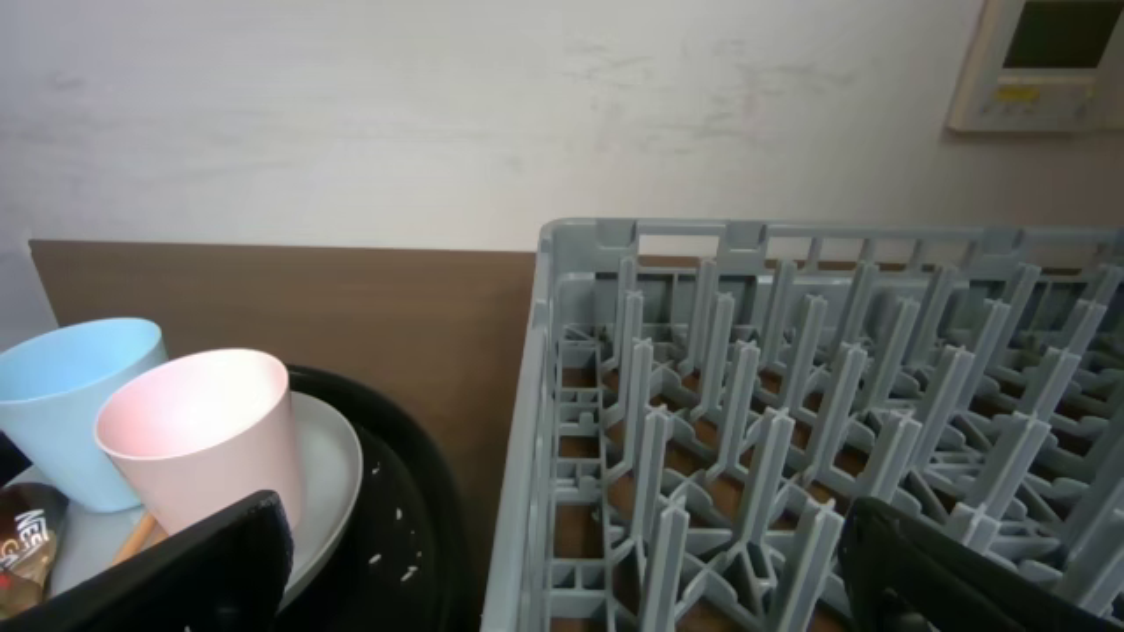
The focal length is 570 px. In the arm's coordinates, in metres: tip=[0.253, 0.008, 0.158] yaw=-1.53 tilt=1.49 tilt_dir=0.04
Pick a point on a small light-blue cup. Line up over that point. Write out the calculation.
Small light-blue cup: at (64, 369)
Spot straight below the gripper: below the image
Error right in the image ≈ -0.266 m
Error up in the image ≈ 0.182 m
Image right, in the arm's axes = (cos(yaw), sin(yaw)) = (cos(-1.53), sin(-1.53)) = (0.041, -0.999)
Image up, in the arm's axes = (-sin(yaw), cos(yaw)) = (0.999, 0.041)
Move = error right × image right + error up × image up = -0.266 × (0.041, -0.999) + 0.182 × (0.999, 0.041) = (0.171, 0.273) m
Goal = tip + move = (0.253, 0.008) + (0.171, 0.273) = (0.424, 0.281) m
Distance to move = √(0.171² + 0.273²) = 0.322 m
Lined up before the move (within 0.02 m)? 0.322 ≥ 0.02, so no
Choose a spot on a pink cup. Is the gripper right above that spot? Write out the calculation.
Pink cup: at (197, 429)
Spot straight below the gripper: below the image
Error right in the image ≈ -0.182 m
Error up in the image ≈ 0.153 m
Image right, in the arm's axes = (cos(yaw), sin(yaw)) = (cos(-1.53), sin(-1.53)) = (0.041, -0.999)
Image up, in the arm's axes = (-sin(yaw), cos(yaw)) = (0.999, 0.041)
Move = error right × image right + error up × image up = -0.182 × (0.041, -0.999) + 0.153 × (0.999, 0.041) = (0.145, 0.188) m
Goal = tip + move = (0.253, 0.008) + (0.145, 0.188) = (0.398, 0.196) m
Distance to move = √(0.145² + 0.188²) = 0.237 m
Lined up (within 0.02 m)? 0.237 ≥ 0.02, so no
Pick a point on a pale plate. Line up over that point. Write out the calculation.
Pale plate: at (95, 534)
Spot straight below the gripper: below the image
Error right in the image ≈ -0.235 m
Error up in the image ≈ 0.128 m
Image right, in the arm's axes = (cos(yaw), sin(yaw)) = (cos(-1.53), sin(-1.53)) = (0.041, -0.999)
Image up, in the arm's axes = (-sin(yaw), cos(yaw)) = (0.999, 0.041)
Move = error right × image right + error up × image up = -0.235 × (0.041, -0.999) + 0.128 × (0.999, 0.041) = (0.118, 0.240) m
Goal = tip + move = (0.253, 0.008) + (0.118, 0.240) = (0.371, 0.248) m
Distance to move = √(0.118² + 0.240²) = 0.267 m
Lined up before the move (within 0.02 m)? 0.267 ≥ 0.02, so no
